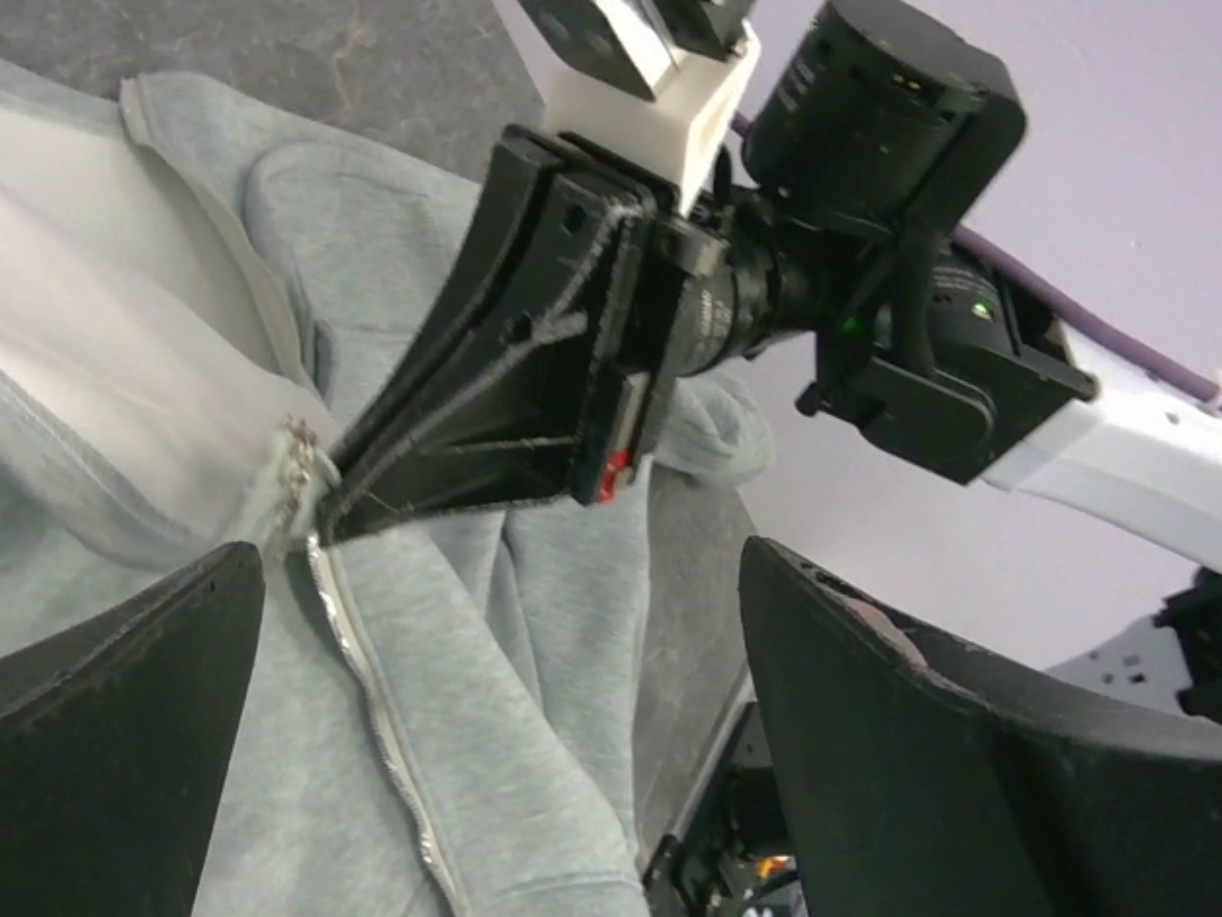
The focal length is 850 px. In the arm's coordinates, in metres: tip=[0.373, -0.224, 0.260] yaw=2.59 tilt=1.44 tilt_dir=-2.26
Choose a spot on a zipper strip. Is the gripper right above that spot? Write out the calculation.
Zipper strip: at (302, 468)
Spot straight below the gripper: (38, 729)
Offset right in the picture ≈ 0.005 m
Offset up in the picture ≈ 0.049 m
Picture right, in the arm's axes = (cos(yaw), sin(yaw)) = (cos(2.59), sin(2.59)) = (-0.852, 0.524)
Picture up, in the arm's axes = (-sin(yaw), cos(yaw)) = (-0.524, -0.852)
Move = offset right × picture right + offset up × picture up = 0.005 × (-0.852, 0.524) + 0.049 × (-0.524, -0.852) = (-0.030, -0.039) m
Target = tip + move = (0.373, -0.224) + (-0.030, -0.039) = (0.343, -0.263) m
Distance to move = √((-0.030)² + (-0.039)²) = 0.049 m
Lined up (within 0.02 m)? 0.049 ≥ 0.02, so no
